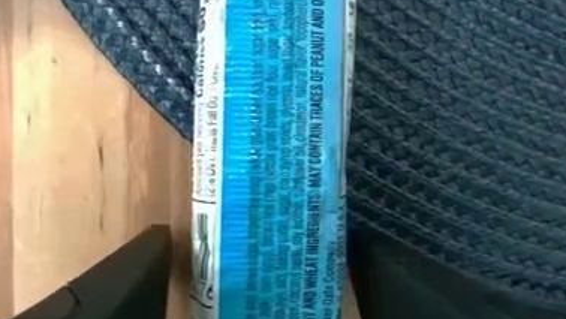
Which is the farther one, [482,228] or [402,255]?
[482,228]

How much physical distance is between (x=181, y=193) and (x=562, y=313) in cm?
9.1

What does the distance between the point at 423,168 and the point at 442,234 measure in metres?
0.02

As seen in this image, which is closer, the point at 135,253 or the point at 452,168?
the point at 135,253

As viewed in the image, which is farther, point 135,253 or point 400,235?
point 400,235

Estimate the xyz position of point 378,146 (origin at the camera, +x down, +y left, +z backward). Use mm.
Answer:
(-3, -21, -111)

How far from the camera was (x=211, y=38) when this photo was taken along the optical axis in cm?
8.7

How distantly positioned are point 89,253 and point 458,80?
0.09 m

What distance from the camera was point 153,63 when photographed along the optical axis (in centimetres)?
10.4

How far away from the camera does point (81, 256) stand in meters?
0.10

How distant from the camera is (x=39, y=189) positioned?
10.4 cm

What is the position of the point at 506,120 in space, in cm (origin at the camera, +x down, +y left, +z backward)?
(-0.9, -5.0, -11.6)

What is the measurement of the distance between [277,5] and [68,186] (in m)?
0.06

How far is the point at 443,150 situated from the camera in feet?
0.37

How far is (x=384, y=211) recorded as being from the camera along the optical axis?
11.2 cm

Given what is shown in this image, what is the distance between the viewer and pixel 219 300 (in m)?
0.09

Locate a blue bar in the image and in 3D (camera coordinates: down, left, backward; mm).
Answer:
(268,165), at (1, 3, -87)

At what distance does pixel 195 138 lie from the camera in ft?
0.30
